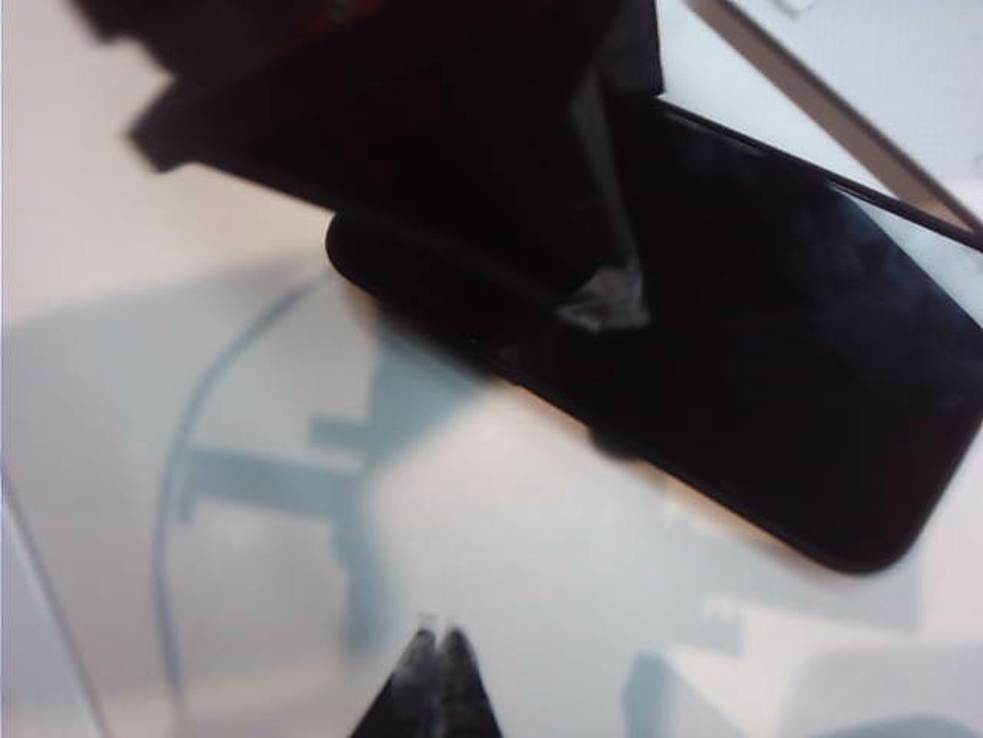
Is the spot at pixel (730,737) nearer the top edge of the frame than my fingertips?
No
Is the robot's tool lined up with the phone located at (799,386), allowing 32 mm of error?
No
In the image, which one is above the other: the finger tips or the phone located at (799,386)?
The phone located at (799,386)
